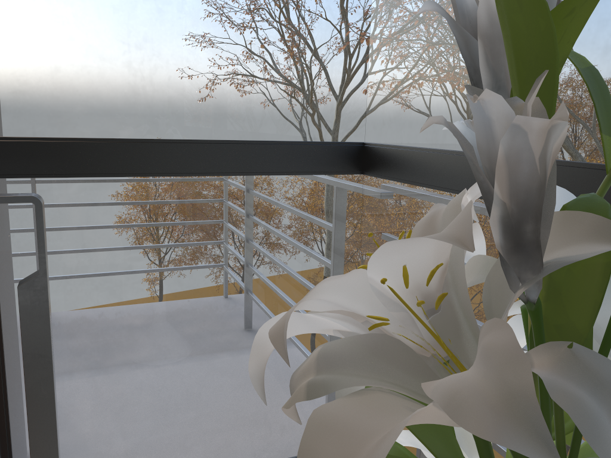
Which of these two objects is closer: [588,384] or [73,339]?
[588,384]

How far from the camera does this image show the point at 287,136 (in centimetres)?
413

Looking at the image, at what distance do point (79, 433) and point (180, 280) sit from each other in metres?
2.76

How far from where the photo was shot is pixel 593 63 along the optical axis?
2.88 metres

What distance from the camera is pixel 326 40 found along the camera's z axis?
163 inches

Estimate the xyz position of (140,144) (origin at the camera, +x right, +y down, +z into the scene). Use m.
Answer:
(-0.41, -0.20, 1.30)

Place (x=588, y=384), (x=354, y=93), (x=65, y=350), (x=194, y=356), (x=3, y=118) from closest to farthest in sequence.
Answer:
(x=588, y=384) < (x=3, y=118) < (x=354, y=93) < (x=65, y=350) < (x=194, y=356)

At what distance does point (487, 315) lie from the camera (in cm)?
31

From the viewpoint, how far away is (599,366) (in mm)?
212

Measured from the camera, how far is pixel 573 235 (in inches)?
10.4

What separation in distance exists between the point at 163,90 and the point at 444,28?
34.3ft

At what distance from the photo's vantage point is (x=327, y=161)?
1502 mm

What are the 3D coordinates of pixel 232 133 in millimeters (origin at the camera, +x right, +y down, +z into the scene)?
(-545, -675, 3945)

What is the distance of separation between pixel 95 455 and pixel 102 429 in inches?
16.3

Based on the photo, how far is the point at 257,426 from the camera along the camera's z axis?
231 inches

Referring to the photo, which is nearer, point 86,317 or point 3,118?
point 3,118

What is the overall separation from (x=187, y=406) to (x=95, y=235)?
3085mm

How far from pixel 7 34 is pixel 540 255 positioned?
147 inches

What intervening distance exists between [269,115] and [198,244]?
11.7 feet

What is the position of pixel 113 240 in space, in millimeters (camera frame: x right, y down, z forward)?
(-1268, 112, 3498)

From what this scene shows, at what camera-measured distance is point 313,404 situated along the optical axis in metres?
6.49

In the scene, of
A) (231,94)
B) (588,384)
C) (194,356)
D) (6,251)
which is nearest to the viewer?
(588,384)

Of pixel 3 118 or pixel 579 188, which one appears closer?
pixel 579 188
